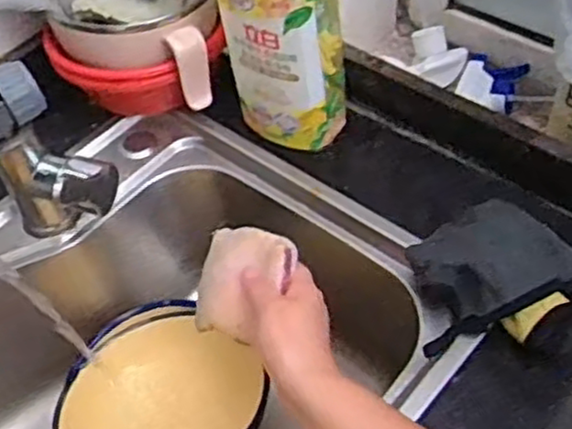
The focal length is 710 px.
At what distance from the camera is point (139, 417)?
66.1 cm

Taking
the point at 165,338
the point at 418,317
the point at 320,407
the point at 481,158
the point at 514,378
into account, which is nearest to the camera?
the point at 320,407

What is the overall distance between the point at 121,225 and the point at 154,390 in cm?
17.5

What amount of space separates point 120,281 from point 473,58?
0.430m

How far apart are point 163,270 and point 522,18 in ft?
1.533

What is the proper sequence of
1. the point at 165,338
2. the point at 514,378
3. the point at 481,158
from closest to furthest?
the point at 514,378 < the point at 481,158 < the point at 165,338

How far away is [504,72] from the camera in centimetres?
70.3

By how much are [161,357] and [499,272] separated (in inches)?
13.14

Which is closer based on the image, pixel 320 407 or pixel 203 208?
pixel 320 407

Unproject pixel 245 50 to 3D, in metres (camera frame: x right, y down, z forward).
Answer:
(-0.034, -0.136, 0.611)

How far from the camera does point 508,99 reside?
2.175ft

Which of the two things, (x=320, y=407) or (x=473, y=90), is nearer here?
(x=320, y=407)

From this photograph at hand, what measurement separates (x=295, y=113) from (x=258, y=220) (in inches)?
4.16

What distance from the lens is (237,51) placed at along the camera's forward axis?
61.8 cm

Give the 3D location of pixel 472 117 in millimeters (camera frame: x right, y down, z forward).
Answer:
(158, -81, 605)

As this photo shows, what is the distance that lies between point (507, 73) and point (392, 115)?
12.8 cm

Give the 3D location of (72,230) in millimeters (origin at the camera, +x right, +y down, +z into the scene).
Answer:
(-192, 16, 651)

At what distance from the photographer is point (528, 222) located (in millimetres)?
556

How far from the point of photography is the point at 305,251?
65.4 centimetres

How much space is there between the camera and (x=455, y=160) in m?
0.643

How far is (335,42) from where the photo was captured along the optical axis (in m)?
0.601

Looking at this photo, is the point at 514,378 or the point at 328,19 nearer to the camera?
the point at 514,378

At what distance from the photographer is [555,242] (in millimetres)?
544
